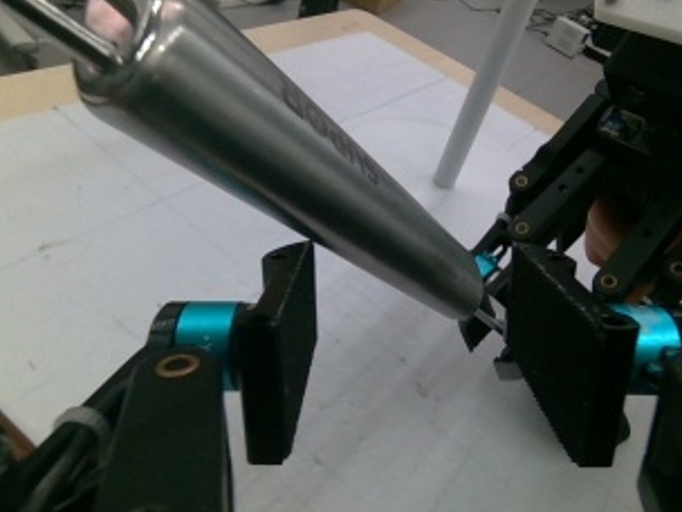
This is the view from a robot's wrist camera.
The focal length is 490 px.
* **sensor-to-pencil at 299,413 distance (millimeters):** pencil not visible
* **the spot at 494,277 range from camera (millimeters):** 193
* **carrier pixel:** carrier not found
